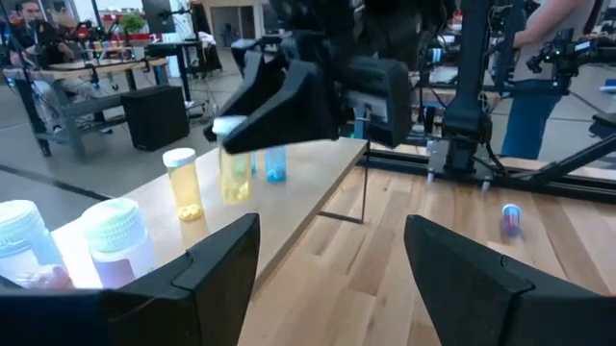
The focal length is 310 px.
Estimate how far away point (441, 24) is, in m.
0.239
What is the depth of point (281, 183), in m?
0.348
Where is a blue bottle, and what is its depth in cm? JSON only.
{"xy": [272, 158], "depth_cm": 34.8}
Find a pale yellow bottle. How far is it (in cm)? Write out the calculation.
Position in the image: (178, 158)
Opposite edges: (177, 149), (195, 220)
Size in pixels = sqrt((195 - 177)^2 + (220 - 149)^2) = 73 px
Physical size: about 6.6 cm
Depth = focal length * physical size / size in pixels = 310 * 6.6 / 73 = 28.0 cm
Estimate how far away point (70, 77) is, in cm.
280.0
